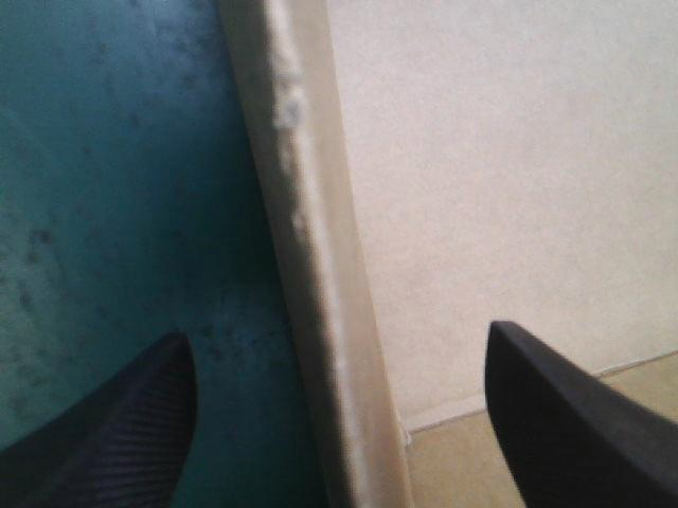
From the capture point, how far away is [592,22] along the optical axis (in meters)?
0.172

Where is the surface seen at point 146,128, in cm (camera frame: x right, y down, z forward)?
(-5.3, -2.8, 15.0)

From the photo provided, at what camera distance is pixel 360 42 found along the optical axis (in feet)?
0.516

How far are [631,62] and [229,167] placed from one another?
138mm

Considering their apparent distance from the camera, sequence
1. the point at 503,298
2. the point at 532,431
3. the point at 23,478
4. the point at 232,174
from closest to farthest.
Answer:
the point at 23,478 → the point at 532,431 → the point at 232,174 → the point at 503,298

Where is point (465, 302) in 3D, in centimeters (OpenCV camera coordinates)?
(4.6, 2.6, 18.5)

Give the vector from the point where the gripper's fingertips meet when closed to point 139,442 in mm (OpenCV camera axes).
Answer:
(-35, 5, -30)

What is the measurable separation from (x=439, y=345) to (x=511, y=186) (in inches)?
2.40

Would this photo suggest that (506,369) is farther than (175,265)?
No

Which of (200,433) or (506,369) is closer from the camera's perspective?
(506,369)

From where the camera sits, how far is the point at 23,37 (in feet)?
0.454

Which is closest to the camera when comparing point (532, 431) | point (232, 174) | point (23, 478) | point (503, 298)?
point (23, 478)

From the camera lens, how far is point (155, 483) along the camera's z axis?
0.096 meters

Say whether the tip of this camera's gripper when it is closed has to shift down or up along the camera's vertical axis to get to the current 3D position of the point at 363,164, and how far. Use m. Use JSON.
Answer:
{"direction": "up", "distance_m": 0.052}

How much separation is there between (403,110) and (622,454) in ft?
0.387

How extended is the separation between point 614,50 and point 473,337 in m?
0.108

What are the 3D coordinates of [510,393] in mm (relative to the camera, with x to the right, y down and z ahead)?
(35, 33, 105)

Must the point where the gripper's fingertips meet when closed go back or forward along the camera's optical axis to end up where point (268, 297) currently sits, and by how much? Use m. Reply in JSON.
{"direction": "forward", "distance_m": 0.049}

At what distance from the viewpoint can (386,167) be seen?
16.7 cm

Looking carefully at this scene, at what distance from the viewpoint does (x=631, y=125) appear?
0.600ft

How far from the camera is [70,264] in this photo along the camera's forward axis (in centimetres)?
15.4

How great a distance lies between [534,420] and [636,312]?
13.3 cm

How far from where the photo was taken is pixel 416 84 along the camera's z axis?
16.4cm

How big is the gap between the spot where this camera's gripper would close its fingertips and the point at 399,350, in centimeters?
6.7

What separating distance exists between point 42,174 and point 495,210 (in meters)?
0.140

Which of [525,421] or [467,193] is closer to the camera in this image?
[525,421]

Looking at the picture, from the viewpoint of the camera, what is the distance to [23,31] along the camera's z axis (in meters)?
0.138
